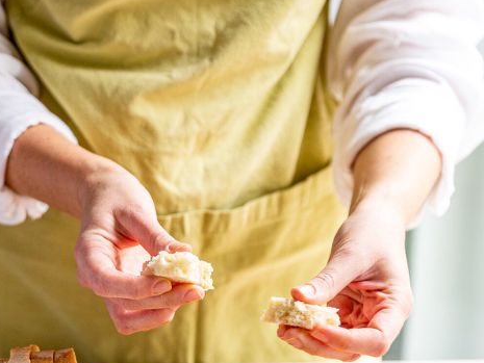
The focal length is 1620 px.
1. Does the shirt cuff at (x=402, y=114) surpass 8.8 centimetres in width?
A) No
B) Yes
B
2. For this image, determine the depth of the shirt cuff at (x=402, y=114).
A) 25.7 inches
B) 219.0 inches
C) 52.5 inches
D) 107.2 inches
C
